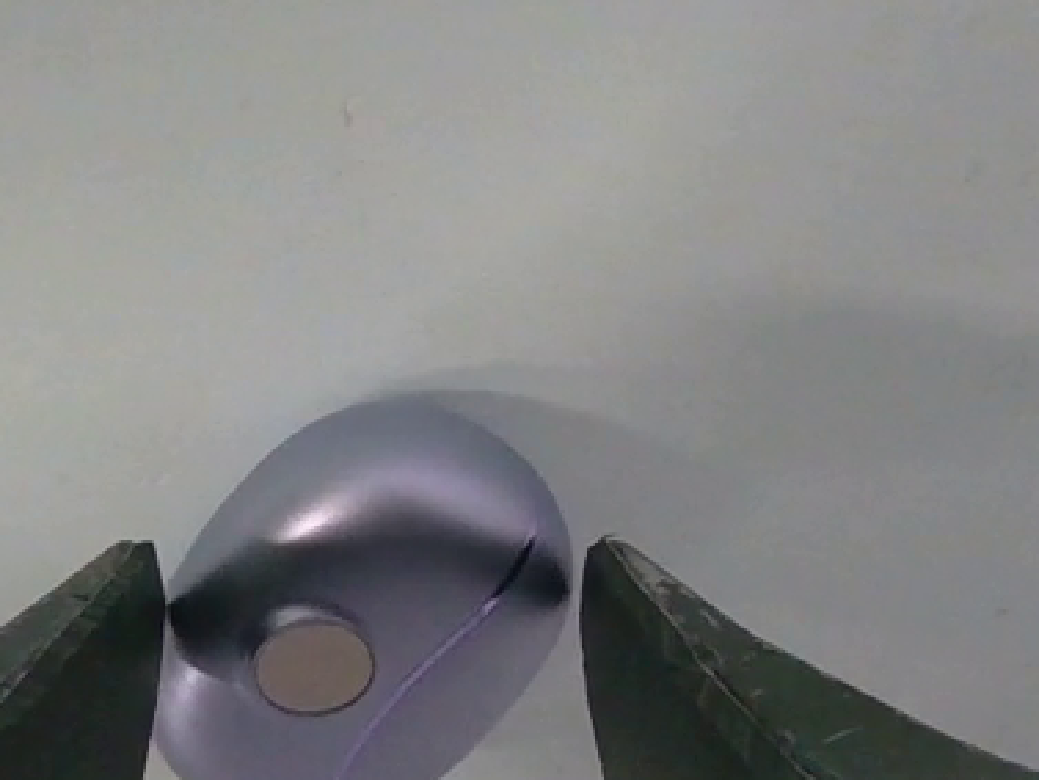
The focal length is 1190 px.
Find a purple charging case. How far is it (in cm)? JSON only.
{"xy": [365, 621], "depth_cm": 14.8}
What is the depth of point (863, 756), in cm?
8.1
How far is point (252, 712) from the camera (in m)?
0.15
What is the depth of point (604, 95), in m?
0.14
